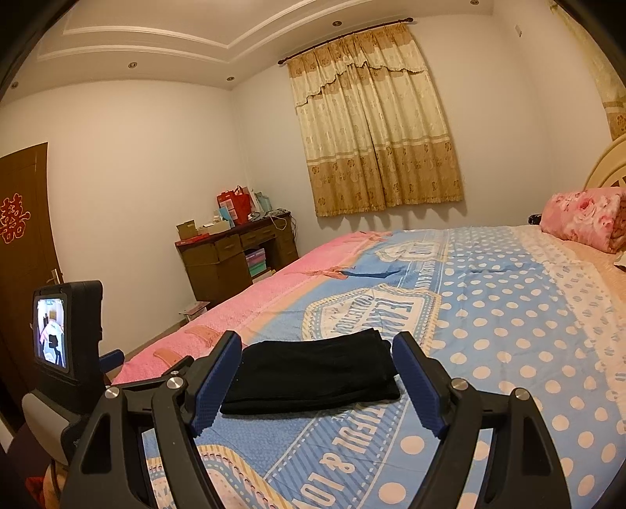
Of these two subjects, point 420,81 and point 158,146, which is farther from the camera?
point 158,146

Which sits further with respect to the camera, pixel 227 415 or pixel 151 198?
pixel 151 198

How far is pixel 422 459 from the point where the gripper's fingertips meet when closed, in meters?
0.23

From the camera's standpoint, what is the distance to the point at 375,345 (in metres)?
0.39

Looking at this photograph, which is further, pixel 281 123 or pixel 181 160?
pixel 281 123

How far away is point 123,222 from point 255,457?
6.935 feet

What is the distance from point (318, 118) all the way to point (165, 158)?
1.57m

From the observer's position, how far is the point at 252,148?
2596 mm

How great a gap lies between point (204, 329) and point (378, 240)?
3.150 ft

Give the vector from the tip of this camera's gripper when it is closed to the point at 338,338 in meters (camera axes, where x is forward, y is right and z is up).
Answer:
(0.303, 0.043, -0.089)

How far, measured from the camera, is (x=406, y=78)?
5.037ft

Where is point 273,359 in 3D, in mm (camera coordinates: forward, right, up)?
(413, -75, -162)

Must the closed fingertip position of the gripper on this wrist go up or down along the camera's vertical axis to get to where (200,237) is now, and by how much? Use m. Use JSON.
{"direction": "up", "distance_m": 0.320}

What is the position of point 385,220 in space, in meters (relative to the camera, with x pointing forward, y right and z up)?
(2.194, 0.677, 0.471)

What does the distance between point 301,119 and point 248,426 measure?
102.38 inches

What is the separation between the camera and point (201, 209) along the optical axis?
2.23 m

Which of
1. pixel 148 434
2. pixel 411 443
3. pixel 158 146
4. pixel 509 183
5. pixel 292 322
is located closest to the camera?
pixel 411 443

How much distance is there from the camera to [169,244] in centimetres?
194.5

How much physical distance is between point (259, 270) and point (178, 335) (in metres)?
1.72

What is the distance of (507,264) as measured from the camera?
60.3 cm

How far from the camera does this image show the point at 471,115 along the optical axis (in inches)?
56.11

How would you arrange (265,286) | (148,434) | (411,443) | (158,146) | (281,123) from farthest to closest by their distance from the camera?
(281,123)
(158,146)
(265,286)
(148,434)
(411,443)

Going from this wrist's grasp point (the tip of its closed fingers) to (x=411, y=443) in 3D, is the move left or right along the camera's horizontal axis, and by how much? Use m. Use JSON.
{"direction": "right", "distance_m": 0.118}

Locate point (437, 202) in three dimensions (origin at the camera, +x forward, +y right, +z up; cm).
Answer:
(188.9, 109.3, 60.1)

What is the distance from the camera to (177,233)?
6.594 ft

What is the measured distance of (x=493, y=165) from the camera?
1.49m

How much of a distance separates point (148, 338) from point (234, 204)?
62.71 inches
